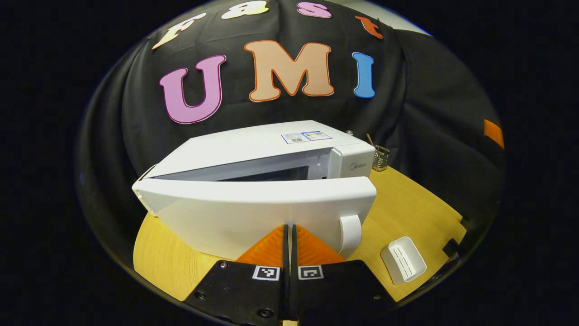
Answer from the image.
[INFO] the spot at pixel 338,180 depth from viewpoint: 13.8 centimeters
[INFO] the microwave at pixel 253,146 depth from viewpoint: 22.2 centimeters
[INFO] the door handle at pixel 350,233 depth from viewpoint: 12.6 centimeters
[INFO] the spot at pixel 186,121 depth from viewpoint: 43.1 centimeters
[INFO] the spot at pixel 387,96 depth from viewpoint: 56.5 centimeters
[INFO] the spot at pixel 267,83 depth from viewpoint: 43.6 centimeters
